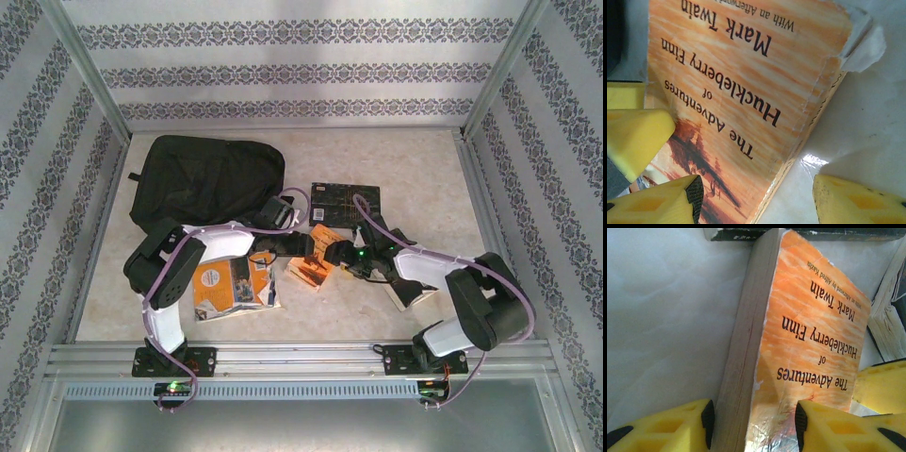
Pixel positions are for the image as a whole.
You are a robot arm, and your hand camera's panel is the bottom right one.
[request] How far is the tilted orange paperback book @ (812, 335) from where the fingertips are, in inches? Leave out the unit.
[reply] 2.0
